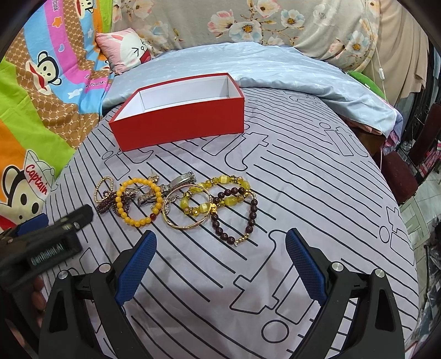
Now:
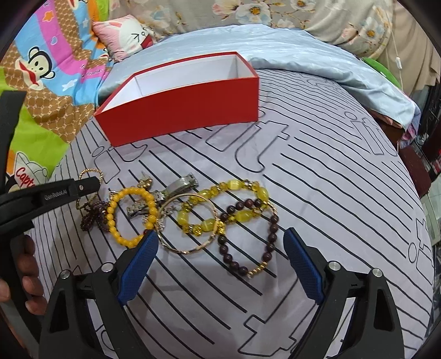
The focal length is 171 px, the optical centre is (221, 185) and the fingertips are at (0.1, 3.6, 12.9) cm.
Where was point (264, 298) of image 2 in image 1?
[249, 262]
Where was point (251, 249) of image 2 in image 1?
[236, 224]
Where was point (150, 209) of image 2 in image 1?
[157, 198]
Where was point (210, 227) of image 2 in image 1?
[206, 209]
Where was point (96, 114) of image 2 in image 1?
[107, 123]
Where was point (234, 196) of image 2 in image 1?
[223, 187]
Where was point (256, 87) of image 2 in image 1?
[242, 105]
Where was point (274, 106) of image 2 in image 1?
[257, 120]
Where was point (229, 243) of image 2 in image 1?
[219, 221]
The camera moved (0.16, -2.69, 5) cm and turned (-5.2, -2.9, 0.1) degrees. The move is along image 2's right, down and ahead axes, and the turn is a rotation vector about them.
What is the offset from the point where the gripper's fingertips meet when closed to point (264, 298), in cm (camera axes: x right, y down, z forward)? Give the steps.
Match in image 1: (249, 262)
Lens distortion: too large to triangulate
Depth ≈ 10.9 cm
Right of the camera ≈ 3.3 cm
Down from the camera ≈ 8.7 cm
Offset = (right, down, depth) − fingertips = (3.3, 8.7, 10.9) − (0.1, 3.6, 12.9) = (3.2, 5.1, -2.0) cm
If I closed now, would that point be between the fingertips? no
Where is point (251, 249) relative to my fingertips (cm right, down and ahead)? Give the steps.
Match in image 1: (236, 224)
Lens distortion: small
Corrected for the turn = (236, 224) rotated by (5.2, 2.9, -0.1) degrees = (245, 208)
Shift in y = 208 − 249 = -41 px
Pixels from centre = 208 − 185 = 23 px
Depth = (focal length × move down − pixels from centre × move ahead) ÷ shift = (171 × (-2.69) − 23 × 5) ÷ (-41) = (-459.99 − 115) ÷ (-41) = -574.99 ÷ (-41) = 14.0 cm
Right of the camera ≈ 2.6 cm
Down from the camera ≈ 5.5 cm
Offset = (right, down, depth) − fingertips = (2.6, 5.5, 14.0) − (0.1, 3.6, 12.9) = (2.5, 1.9, 1.1) cm
If I closed now, would that point be between the fingertips? no
